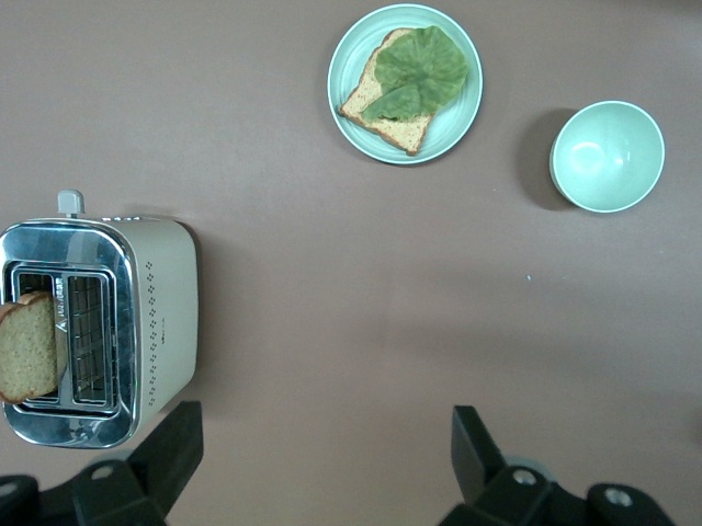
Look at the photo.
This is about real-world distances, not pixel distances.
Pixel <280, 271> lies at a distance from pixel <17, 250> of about 29.9 cm.
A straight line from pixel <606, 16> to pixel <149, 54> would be 60.8 cm long.
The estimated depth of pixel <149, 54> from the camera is 57.5 cm.
